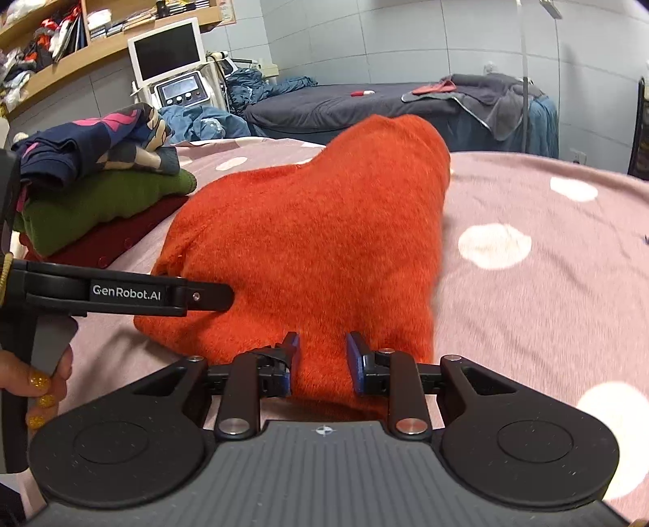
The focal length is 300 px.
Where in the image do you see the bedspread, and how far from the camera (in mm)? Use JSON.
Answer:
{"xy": [527, 284], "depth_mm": 173}

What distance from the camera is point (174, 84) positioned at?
3.227 ft

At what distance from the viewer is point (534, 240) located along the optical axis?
20.6cm

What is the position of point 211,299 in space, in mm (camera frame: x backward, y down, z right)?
(-167, 20, -69)

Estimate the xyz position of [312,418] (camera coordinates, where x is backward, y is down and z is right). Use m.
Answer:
(-0.127, 0.071, -0.007)

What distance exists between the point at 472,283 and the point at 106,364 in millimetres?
288

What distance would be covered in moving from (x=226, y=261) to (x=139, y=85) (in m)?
1.32

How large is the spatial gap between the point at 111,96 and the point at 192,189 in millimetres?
1323

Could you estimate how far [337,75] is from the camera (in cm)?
171.2

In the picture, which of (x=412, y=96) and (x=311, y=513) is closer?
(x=311, y=513)

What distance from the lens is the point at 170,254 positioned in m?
0.21

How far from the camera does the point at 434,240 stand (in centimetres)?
16.2

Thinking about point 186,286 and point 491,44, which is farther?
point 491,44

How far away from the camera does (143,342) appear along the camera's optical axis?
20.5 cm

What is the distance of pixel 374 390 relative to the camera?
0.09 meters

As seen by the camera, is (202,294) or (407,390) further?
(202,294)

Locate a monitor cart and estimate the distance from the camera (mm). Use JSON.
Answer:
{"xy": [170, 69], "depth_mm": 991}

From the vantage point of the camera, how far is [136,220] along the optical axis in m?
0.34

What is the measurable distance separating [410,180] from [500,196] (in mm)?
169

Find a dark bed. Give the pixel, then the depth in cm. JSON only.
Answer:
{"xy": [385, 106], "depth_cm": 81.8}
